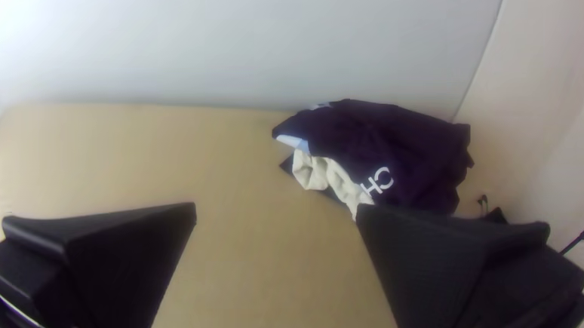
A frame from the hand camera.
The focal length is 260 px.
<question>The spot at pixel 178,92 closer than 100 centimetres to the lens? Format: JSON</question>
<answer>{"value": true}</answer>
<question>What's the distance from my viewpoint to the spot at pixel 112,164? (Unit: centimetres) Format: JSON</question>
<answer>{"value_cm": 40.3}</answer>
<question>Roughly how far is the spot at pixel 456,184 from the spot at pixel 112,164 in the actual scene? (Unit: centimetres) Format: JSON</question>
<answer>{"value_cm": 56.6}</answer>
<question>Would you say the spot at pixel 456,184 lies more than 40 centimetres from where the camera is? Format: JSON</question>
<answer>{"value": false}</answer>
<question>Say the depth of the spot at pixel 364,266. (Unit: centimetres) Format: JSON</question>
<answer>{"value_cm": 34.6}</answer>
<question>Taking depth into account, what's the distance between the spot at pixel 376,233 and the spot at pixel 364,266? (Unit: centimetres) Format: JSON</question>
<answer>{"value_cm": 29.1}</answer>
<question>Report the point-to-point distance between the spot at pixel 178,92 and the spot at pixel 307,17. (Unit: centimetres) Format: JSON</question>
<answer>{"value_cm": 38.9}</answer>
